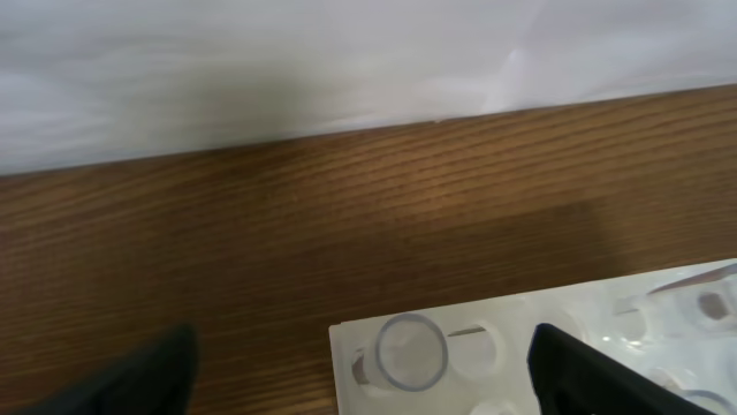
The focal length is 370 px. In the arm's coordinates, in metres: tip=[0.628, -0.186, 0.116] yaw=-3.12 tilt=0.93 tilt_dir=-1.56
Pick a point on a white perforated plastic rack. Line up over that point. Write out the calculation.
White perforated plastic rack: at (428, 362)
Going straight down, the gripper lands at: (360, 355)
Gap right in the image: about 0.022 m
Gap up in the image: about 0.000 m
Image right, in the arm's axes = (cos(yaw), sin(yaw)) = (cos(-3.12), sin(-3.12)) = (-1.000, -0.022)
Image up, in the arm's axes = (-sin(yaw), cos(yaw)) = (0.022, -1.000)
Move = gap right * image right + gap up * image up = 0.022 * (-1.000, -0.022) + 0.000 * (0.022, -1.000) = (-0.022, 0.000) m
Target = tip + move = (0.628, -0.186) + (-0.022, 0.000) = (0.606, -0.186) m
Distance to move = sqrt((-0.022)^2 + 0.000^2) = 0.022 m
Lined up before moving (within 0.02 m)? 0.022 >= 0.02, so no
